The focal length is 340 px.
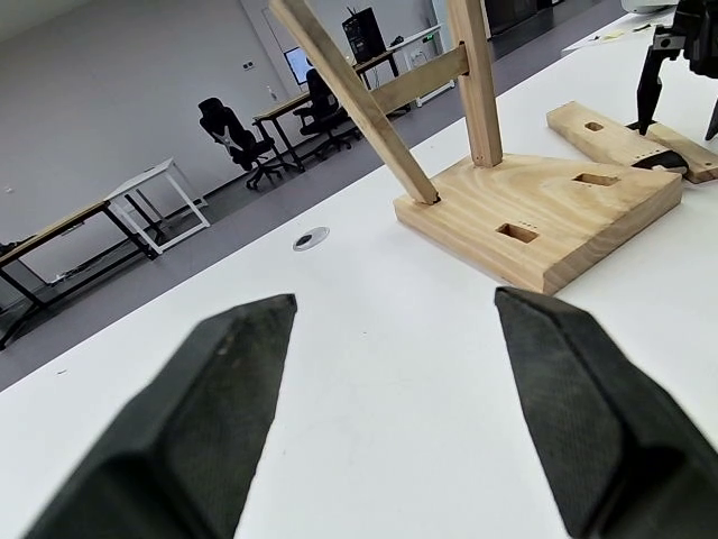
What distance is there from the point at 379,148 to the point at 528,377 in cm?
30.0

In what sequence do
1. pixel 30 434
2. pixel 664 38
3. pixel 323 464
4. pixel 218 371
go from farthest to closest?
1. pixel 30 434
2. pixel 664 38
3. pixel 323 464
4. pixel 218 371

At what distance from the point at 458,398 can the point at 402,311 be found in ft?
0.319

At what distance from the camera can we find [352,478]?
19.0 centimetres

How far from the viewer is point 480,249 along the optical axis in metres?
0.276

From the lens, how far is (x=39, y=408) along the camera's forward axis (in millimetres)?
379

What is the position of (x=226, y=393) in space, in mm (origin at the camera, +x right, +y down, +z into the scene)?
(-28, 20, 63)

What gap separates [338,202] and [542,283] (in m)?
0.382

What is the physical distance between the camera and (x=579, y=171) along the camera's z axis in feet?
0.972

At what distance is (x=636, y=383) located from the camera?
5.5 centimetres

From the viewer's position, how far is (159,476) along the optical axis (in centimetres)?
4.8

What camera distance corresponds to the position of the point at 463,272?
0.296m

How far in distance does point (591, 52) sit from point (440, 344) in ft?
2.473

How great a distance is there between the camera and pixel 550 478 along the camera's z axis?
7.1cm

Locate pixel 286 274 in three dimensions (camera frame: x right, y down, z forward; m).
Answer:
(-0.114, -0.016, 0.417)

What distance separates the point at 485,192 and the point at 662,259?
15.4cm

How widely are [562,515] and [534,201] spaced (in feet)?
0.874

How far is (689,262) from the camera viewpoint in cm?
21.5

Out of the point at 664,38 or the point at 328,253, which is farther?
the point at 328,253

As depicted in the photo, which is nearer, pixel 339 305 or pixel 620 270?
pixel 620 270

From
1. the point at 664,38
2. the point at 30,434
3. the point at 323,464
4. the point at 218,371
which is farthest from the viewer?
the point at 30,434

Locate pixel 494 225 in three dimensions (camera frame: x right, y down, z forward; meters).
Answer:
(0.096, -0.052, 0.282)

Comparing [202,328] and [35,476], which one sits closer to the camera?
[202,328]
